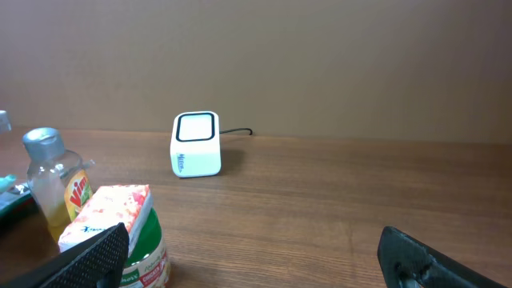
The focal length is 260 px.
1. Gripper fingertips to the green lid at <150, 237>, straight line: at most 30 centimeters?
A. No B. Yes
B
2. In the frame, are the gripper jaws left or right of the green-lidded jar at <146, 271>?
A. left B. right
B
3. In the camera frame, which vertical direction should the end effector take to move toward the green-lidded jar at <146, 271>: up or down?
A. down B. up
A
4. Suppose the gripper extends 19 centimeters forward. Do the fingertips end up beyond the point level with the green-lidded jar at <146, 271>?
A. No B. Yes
B
